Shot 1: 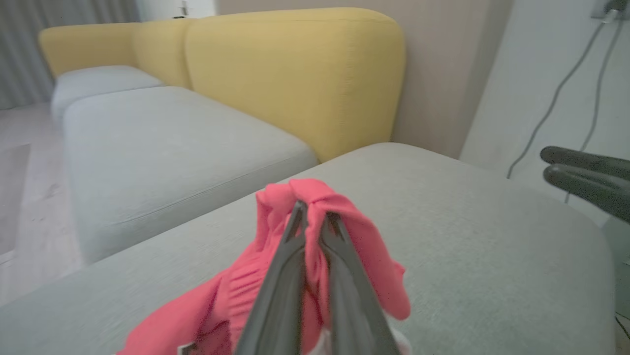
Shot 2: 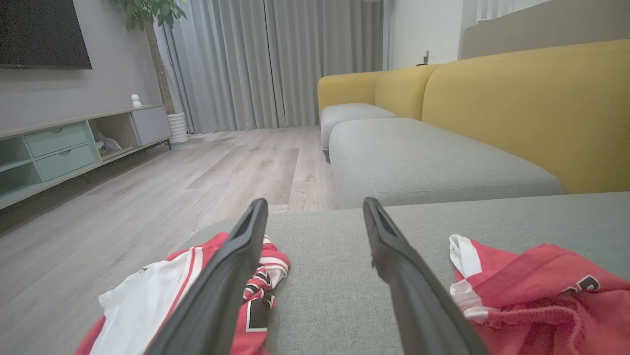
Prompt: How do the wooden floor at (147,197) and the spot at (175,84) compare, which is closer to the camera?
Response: The wooden floor at (147,197)

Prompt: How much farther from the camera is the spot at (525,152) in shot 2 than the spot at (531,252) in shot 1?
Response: 458 millimeters

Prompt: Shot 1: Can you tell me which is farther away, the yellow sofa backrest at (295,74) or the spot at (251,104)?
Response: The spot at (251,104)

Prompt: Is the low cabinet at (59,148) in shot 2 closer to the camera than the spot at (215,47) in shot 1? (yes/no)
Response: No

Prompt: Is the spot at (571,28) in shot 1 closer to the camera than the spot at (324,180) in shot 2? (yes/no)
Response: Yes

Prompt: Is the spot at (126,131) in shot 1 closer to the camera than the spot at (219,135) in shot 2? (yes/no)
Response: Yes

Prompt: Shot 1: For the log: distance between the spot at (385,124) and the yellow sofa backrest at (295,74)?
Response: 327 millimeters

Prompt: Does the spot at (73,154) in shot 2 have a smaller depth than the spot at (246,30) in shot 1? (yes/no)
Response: No

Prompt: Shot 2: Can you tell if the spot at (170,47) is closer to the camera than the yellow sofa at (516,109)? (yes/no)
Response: No

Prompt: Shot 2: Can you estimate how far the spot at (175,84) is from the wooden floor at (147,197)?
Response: 2652 millimeters

